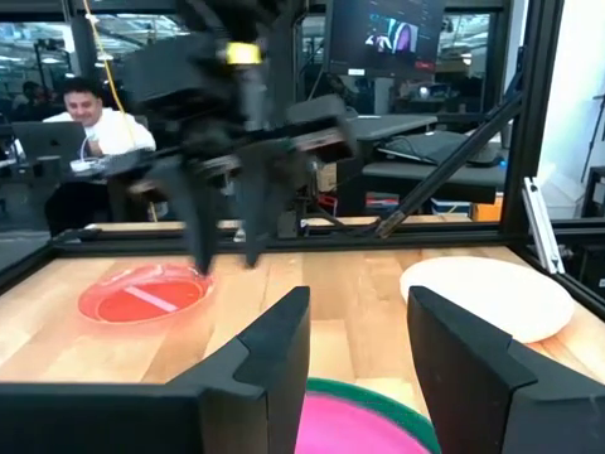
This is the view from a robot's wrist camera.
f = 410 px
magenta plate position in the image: x=356, y=423
